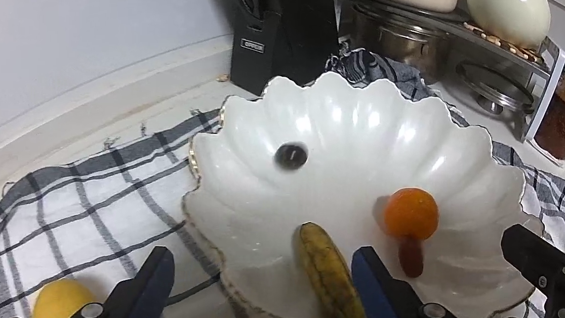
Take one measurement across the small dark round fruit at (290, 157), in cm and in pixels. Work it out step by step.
True span: about 3.4 cm
Opposite edges: (274, 157), (307, 157)
Span in the image = 307 - 274 = 33 px
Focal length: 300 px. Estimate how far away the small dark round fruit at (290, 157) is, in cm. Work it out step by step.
Distance = focal length * true span / span in the image = 300 * 3.4 / 33 = 30.9 cm
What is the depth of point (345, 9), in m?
0.472
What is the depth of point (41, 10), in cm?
23.9
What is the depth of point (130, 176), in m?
0.294
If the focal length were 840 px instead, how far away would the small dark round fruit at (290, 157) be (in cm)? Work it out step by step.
Distance = focal length * true span / span in the image = 840 * 3.4 / 33 = 86.5 cm
